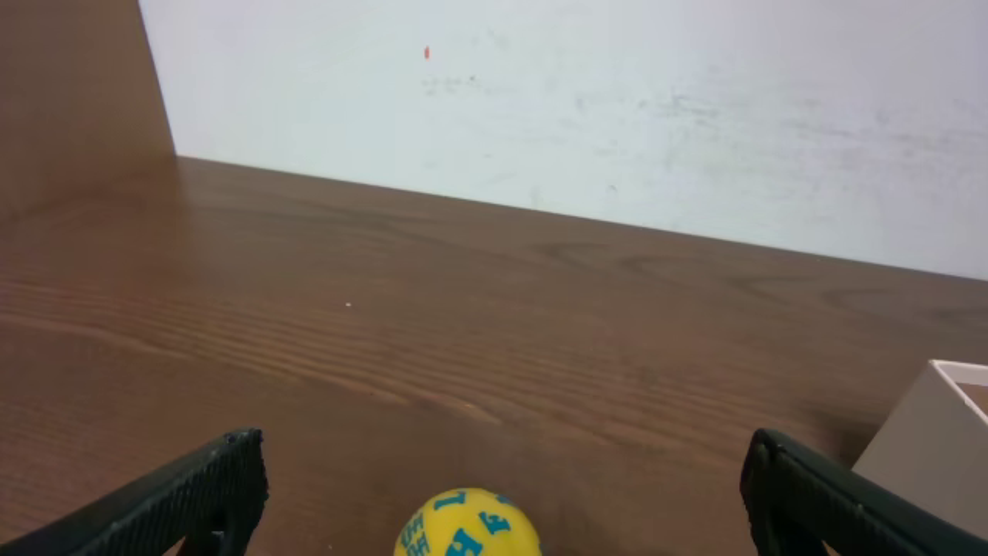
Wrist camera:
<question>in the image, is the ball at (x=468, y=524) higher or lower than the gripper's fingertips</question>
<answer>lower</answer>
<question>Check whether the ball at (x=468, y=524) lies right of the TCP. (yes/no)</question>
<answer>no</answer>
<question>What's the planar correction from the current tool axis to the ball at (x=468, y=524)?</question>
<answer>0.4 in to the left; 3.9 in down</answer>
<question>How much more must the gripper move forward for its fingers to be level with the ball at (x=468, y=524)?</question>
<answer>about 2.4 in</answer>
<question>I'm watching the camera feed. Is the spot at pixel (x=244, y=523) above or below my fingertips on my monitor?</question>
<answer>below</answer>
